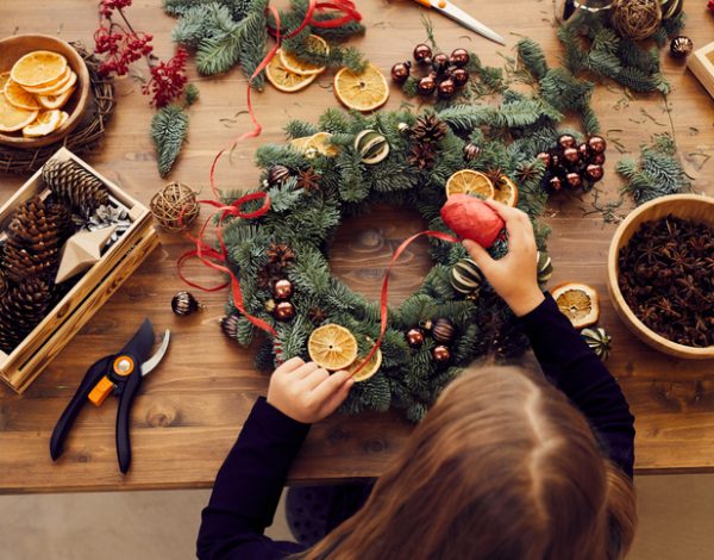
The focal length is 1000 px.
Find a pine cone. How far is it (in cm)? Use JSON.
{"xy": [75, 185], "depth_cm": 117.0}
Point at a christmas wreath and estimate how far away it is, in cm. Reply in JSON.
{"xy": [389, 178], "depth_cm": 120.3}
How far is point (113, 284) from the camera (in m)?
1.216
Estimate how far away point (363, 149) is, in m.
1.182
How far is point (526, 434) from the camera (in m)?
0.948
